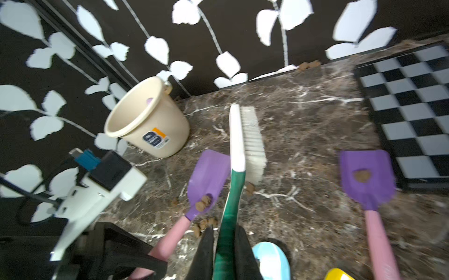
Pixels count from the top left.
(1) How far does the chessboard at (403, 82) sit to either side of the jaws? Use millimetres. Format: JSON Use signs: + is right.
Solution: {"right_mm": 351}
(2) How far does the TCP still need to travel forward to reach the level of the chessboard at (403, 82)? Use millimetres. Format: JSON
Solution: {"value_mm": 266}
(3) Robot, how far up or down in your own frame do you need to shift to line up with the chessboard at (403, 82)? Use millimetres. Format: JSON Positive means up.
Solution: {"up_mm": 52}
